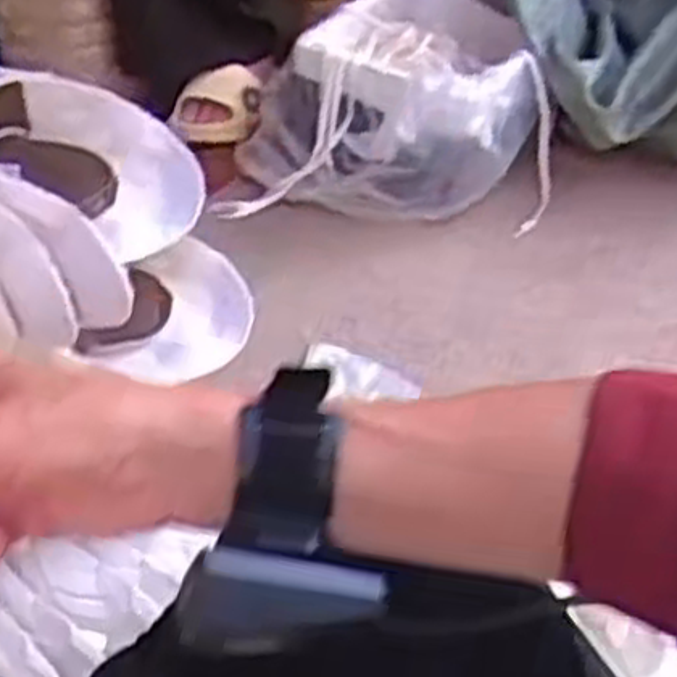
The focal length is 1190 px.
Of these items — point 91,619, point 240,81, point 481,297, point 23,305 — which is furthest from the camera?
point 240,81

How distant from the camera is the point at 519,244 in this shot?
150.2 centimetres

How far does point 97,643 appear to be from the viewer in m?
0.84

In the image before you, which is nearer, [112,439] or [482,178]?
[112,439]

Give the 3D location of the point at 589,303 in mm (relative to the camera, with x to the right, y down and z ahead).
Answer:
(286, -38, 1418)

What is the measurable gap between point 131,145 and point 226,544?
1.775ft

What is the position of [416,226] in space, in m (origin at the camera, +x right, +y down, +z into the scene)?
(0.092, -0.133, 1.465)

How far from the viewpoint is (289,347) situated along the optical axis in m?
1.29

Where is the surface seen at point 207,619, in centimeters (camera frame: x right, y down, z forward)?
(-4.5, 9.8, 40.4)

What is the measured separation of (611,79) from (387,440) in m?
1.29

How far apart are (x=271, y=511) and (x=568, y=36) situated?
1209 millimetres

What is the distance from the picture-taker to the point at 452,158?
1.44m

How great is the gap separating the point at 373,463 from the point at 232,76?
1.24 metres

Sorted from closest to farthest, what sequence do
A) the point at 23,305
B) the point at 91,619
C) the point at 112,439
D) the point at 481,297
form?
the point at 112,439, the point at 23,305, the point at 91,619, the point at 481,297

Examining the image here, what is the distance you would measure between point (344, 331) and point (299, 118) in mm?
322

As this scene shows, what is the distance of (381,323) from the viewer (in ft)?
4.45

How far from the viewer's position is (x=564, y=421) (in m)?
0.44

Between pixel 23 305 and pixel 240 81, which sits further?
pixel 240 81

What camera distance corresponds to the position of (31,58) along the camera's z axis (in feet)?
5.12

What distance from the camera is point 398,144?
1397mm

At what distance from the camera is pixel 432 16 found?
5.307 feet

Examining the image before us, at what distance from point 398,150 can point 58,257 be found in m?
0.74

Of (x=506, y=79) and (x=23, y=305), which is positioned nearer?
(x=23, y=305)
